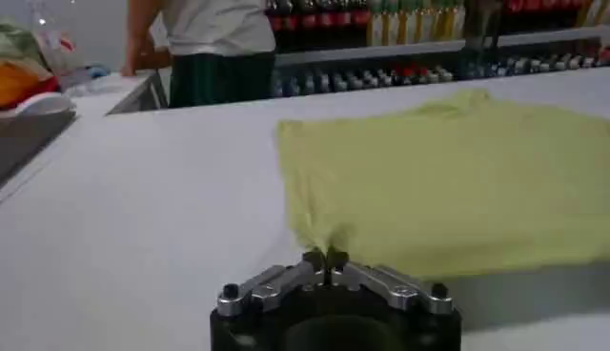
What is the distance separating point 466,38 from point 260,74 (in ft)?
3.221

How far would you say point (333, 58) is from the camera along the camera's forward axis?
134.0cm

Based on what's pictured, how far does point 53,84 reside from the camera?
801mm

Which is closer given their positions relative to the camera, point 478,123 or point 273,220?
point 273,220

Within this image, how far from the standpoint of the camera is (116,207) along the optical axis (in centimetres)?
39.3

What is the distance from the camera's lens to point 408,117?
0.559 meters

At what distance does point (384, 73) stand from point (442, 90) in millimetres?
879

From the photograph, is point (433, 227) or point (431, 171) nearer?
point (433, 227)

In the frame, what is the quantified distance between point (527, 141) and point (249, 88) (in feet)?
2.424

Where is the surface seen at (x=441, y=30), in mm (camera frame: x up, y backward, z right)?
(646, -1361, 592)

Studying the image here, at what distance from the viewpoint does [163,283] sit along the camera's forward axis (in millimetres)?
291

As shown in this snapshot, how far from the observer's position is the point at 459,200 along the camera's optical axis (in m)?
0.348

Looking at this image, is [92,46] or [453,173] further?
[92,46]

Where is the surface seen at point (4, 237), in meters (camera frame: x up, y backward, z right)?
(-0.067, -0.356, -0.343)

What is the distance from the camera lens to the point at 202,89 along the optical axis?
0.897 meters

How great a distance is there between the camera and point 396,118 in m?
0.556

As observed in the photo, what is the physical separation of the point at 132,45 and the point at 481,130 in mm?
920

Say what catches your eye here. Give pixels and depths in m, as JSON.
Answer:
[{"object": "T-shirt", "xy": [448, 186], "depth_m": 0.374}, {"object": "counter", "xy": [144, 211], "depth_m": 0.383}]
